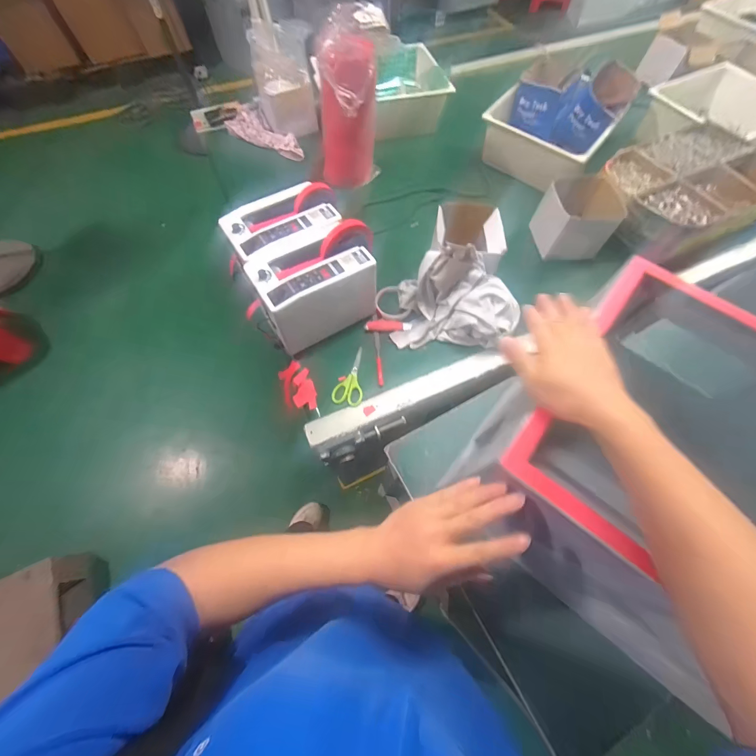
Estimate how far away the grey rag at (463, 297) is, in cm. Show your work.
Edge pixels: (398, 305), (519, 305)
Real span parallel to the image plane ~ 23.9 cm
Span in the image = 519 - 398 = 121 px
Focal length ~ 320 px
Depth = focal length * real span / span in the image = 320 * 23.9 / 121 = 63.2 cm
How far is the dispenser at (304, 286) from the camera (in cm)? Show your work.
Edge pixels: (247, 318), (375, 260)
Real span parallel to the image plane ~ 27.8 cm
Span in the image = sqrt((375 - 247)**2 + (318 - 260)**2) = 141 px
Depth = focal length * real span / span in the image = 320 * 27.8 / 141 = 63.1 cm
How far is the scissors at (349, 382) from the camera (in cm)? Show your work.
Edge pixels: (359, 347), (358, 404)
Real span parallel to the image plane ~ 11.1 cm
Span in the image = sqrt((359 - 358)**2 + (404 - 347)**2) = 57 px
Depth = focal length * real span / span in the image = 320 * 11.1 / 57 = 62.3 cm
